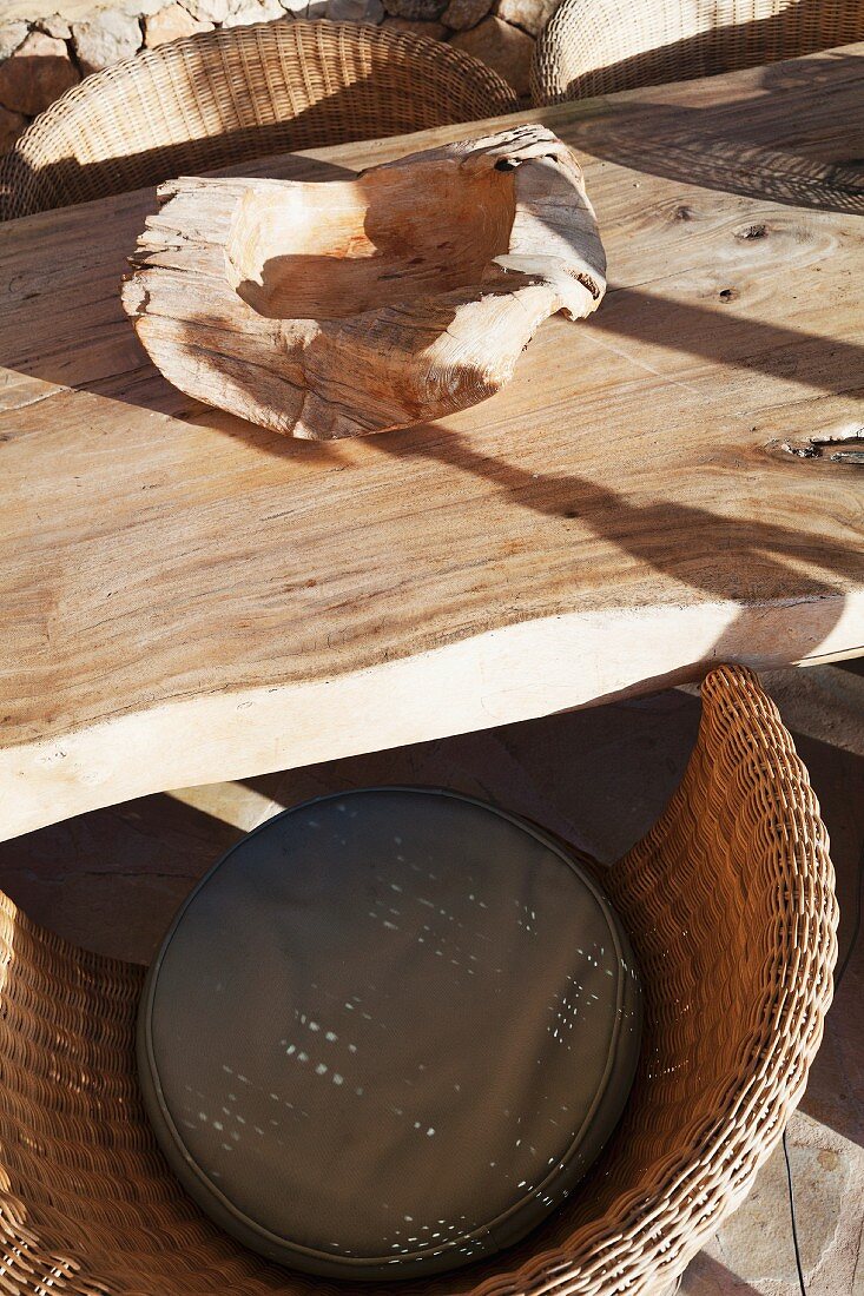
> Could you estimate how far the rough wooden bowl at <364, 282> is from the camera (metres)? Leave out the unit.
1.54
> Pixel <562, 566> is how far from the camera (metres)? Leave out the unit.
1.29
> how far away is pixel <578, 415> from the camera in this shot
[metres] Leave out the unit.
1.40
